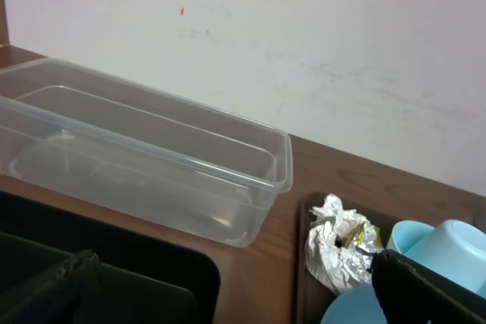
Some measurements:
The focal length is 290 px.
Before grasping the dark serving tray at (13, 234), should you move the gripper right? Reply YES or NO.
NO

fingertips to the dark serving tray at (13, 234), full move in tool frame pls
left by 19.8 centimetres, down by 9.8 centimetres and forward by 13.1 centimetres

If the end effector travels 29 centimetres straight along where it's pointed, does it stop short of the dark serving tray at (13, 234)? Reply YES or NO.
NO

